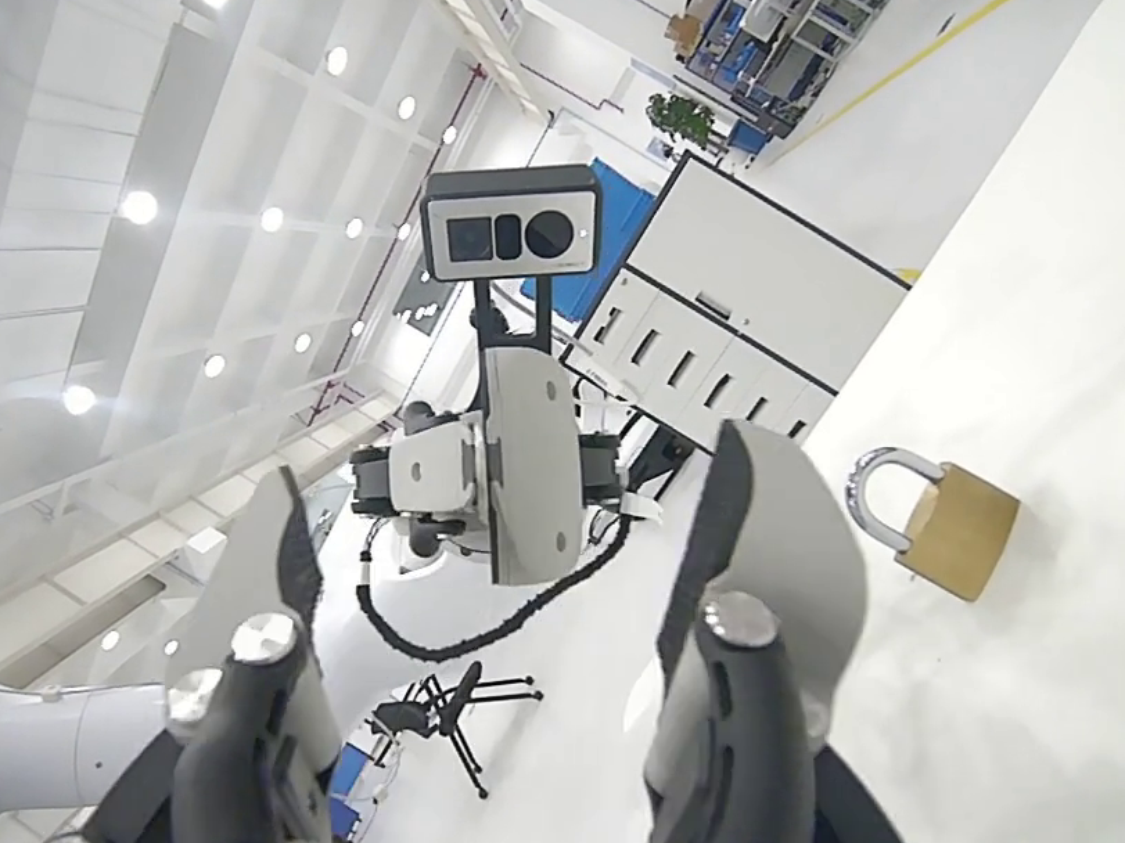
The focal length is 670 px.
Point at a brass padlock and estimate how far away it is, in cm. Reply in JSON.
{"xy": [955, 537], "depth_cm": 27.4}
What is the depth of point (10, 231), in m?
3.495
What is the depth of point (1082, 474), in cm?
25.0
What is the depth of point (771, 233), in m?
1.802
